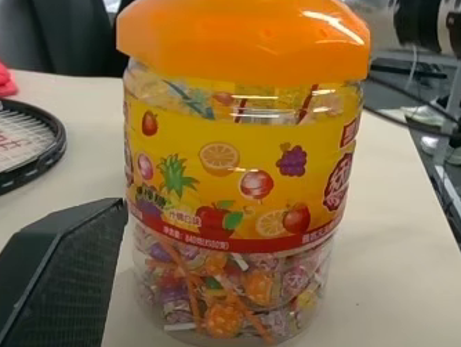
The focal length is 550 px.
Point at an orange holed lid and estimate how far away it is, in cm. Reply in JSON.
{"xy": [232, 25], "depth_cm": 24.6}
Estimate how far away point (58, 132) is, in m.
0.534
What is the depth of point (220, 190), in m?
0.270
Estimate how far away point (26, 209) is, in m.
0.430
